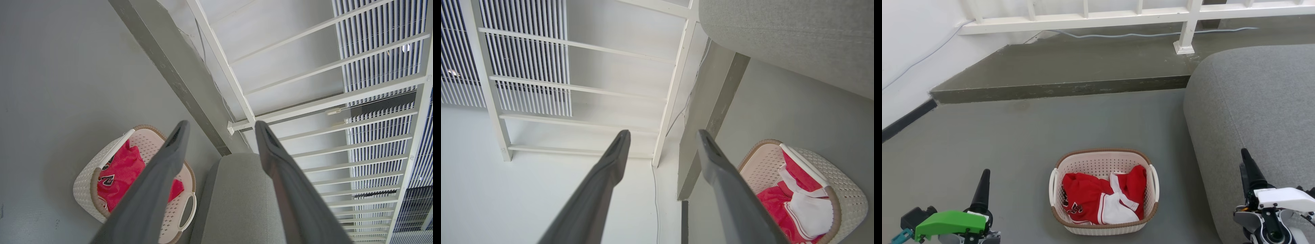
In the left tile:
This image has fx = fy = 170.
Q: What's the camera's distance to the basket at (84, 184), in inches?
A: Close to 12.3 inches.
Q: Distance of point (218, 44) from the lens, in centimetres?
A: The camera is 74.6 centimetres from point (218, 44).
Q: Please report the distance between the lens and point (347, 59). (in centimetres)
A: Roughly 69.2 centimetres from the viewpoint.
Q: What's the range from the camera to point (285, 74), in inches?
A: About 39.4 inches.
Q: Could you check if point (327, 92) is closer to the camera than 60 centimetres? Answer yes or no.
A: No
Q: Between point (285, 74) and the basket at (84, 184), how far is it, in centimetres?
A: 104.4 centimetres or so.
